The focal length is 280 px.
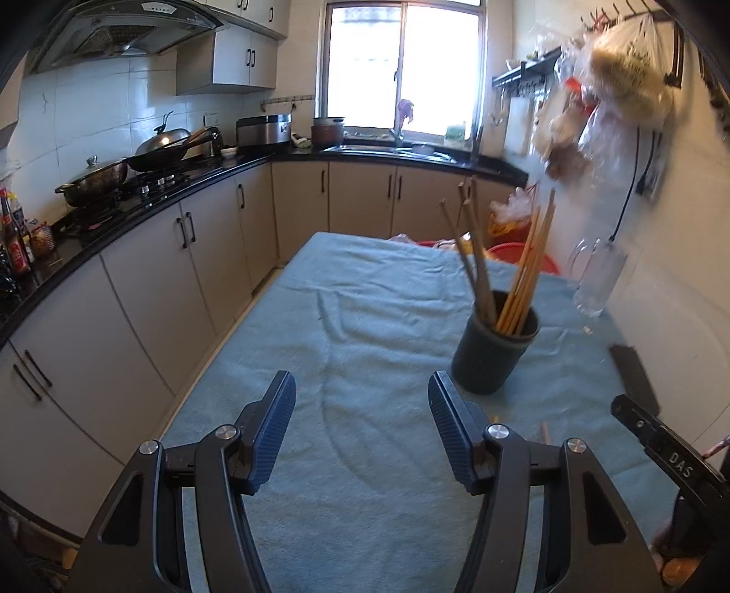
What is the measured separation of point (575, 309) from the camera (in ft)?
1.493

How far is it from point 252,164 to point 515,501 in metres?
1.530

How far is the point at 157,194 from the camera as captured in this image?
31.01 inches

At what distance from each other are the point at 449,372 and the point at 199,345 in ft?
3.724

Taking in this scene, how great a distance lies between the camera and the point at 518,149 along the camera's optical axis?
1.231 m

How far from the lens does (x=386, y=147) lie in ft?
5.362

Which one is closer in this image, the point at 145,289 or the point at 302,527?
the point at 302,527

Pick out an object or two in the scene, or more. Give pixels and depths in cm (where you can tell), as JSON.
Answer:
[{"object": "dark round holder", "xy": [493, 351], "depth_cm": 26.1}, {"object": "glass mug", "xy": [597, 283]}]

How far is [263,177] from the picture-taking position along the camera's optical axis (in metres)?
1.365

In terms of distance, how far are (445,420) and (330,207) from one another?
155.9 cm

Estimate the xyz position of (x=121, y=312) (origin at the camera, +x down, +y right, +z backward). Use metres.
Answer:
(0.027, -0.755, -0.633)

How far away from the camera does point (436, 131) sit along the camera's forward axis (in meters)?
1.663

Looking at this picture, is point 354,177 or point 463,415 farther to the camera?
point 354,177

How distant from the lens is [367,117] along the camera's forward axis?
5.582ft

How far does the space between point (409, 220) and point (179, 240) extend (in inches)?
44.86

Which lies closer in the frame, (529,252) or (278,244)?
(529,252)

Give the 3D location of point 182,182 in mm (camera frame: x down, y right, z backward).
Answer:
(-506, -750, -912)

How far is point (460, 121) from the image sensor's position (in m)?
1.574
